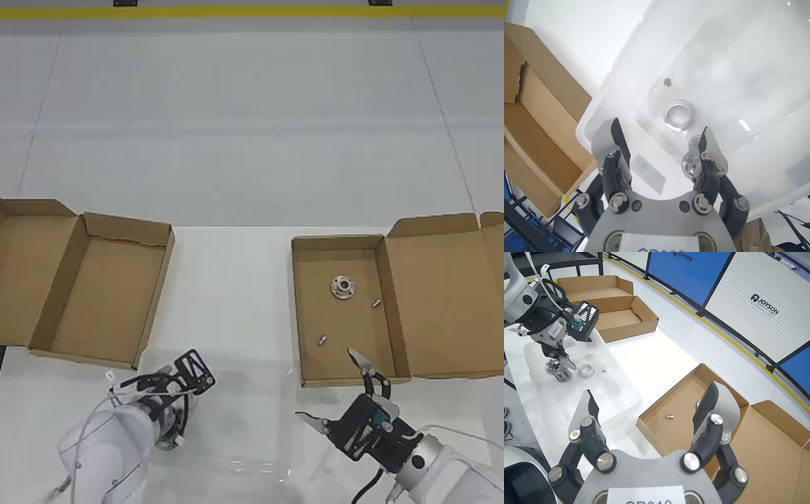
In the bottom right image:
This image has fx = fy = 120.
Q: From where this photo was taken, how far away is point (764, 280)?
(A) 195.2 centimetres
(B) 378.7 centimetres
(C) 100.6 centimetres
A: C
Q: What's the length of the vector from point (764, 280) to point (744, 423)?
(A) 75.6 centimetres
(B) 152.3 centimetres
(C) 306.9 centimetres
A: B
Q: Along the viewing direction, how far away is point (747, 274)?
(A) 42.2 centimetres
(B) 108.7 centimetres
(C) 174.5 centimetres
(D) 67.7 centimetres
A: B
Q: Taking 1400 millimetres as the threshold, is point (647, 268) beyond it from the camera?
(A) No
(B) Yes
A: B
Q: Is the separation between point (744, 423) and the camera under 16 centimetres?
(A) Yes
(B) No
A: B
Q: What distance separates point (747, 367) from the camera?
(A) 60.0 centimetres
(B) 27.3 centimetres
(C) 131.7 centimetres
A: C
